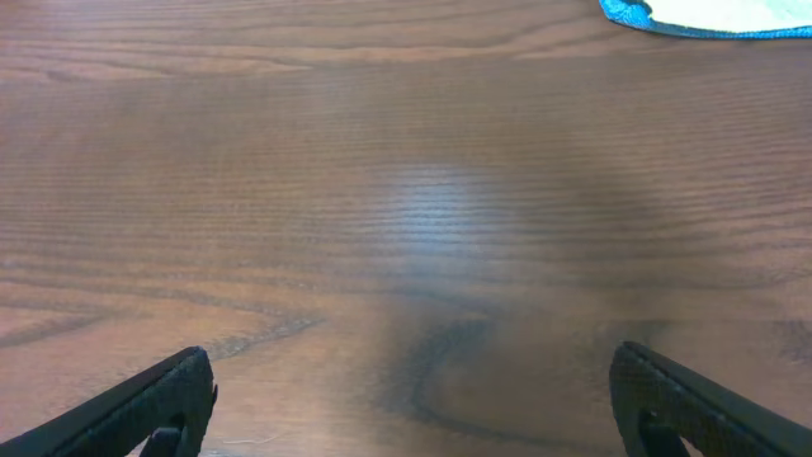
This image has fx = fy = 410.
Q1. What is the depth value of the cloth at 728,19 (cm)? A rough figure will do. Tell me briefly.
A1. About 26 cm from the camera.

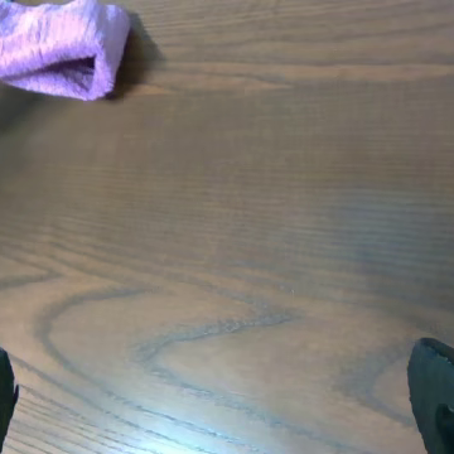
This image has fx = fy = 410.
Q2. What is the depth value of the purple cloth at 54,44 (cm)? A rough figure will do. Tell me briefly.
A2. About 35 cm from the camera.

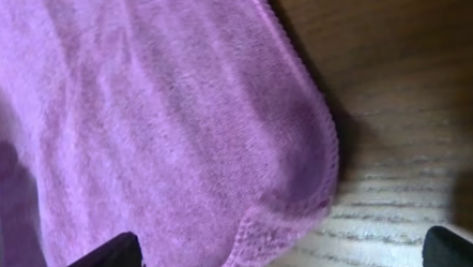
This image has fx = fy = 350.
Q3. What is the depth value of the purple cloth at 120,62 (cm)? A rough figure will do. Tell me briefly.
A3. About 18 cm from the camera.

